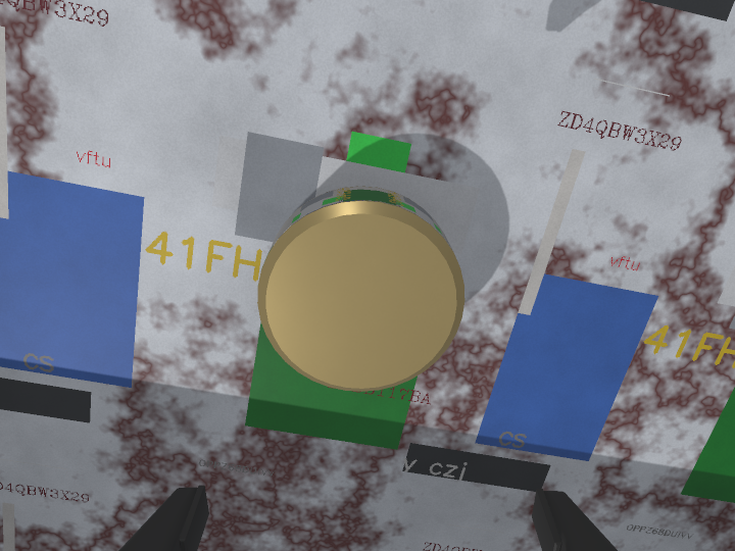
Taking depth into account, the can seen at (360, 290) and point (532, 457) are 5.8 in apart.
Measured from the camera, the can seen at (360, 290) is 8.8 in away.
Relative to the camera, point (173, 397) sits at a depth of 11.0 in.
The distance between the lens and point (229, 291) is 10.3 in.
